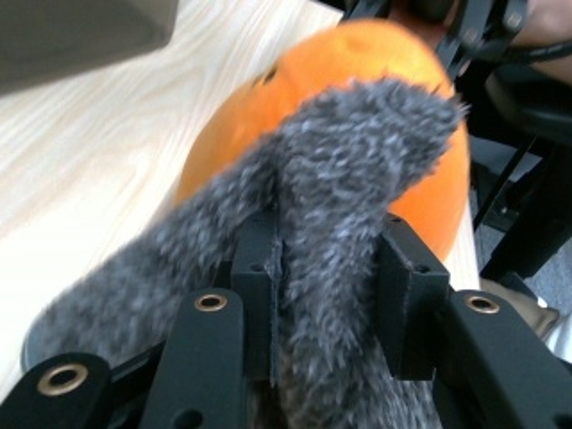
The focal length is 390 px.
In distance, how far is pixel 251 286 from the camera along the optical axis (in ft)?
0.247

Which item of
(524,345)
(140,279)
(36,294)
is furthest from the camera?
(36,294)

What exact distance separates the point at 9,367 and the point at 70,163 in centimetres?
11.4

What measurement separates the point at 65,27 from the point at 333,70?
7.57 inches

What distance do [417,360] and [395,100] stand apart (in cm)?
6.0

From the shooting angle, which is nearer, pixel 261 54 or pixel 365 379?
pixel 365 379

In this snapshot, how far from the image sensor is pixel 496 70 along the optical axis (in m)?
0.363

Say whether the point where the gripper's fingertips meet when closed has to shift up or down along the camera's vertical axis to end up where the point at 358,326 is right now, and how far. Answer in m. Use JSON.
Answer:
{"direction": "down", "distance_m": 0.017}

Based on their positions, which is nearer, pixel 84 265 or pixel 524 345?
pixel 524 345

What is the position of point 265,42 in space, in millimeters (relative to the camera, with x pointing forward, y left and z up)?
(366, 19, 163)

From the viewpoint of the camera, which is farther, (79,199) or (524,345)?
(79,199)

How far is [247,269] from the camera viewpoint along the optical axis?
0.076 metres

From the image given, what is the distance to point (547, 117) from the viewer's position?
0.323 metres

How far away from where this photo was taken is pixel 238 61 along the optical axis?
0.333 m

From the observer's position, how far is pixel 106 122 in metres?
0.249

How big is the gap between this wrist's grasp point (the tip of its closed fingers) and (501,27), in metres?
0.140

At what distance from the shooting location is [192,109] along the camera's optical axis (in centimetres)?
28.0

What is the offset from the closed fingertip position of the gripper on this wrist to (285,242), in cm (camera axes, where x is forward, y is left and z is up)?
(-2.1, 1.0, 0.1)

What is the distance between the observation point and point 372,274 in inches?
3.55

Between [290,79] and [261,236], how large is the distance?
8.1cm

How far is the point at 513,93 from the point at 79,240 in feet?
1.171

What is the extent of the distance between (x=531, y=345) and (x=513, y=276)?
523 mm

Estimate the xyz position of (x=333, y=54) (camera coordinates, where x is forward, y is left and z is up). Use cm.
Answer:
(14.6, -1.8, 6.0)

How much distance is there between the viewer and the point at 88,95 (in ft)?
0.852

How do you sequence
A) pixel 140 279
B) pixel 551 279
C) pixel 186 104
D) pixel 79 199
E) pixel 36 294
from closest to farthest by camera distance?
1. pixel 140 279
2. pixel 36 294
3. pixel 79 199
4. pixel 186 104
5. pixel 551 279

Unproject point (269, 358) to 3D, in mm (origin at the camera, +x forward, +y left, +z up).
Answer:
(78, 3, -29)

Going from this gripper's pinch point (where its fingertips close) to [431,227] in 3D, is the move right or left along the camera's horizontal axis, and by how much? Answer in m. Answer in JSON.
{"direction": "right", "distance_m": 0.046}
